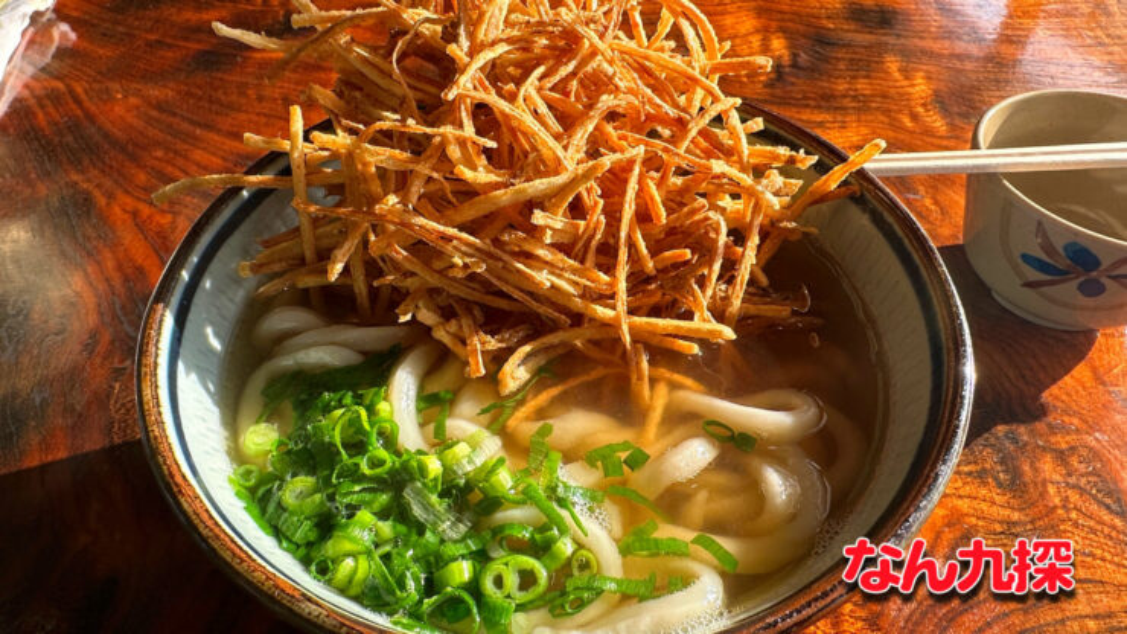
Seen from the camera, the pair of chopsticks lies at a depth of 12.9 inches.
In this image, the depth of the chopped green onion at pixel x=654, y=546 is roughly 11.1 inches.
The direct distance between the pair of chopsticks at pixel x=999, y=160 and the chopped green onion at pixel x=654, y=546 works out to 5.6 inches.
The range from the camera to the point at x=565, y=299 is 11.8 inches.
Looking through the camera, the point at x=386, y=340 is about 12.6 inches away.
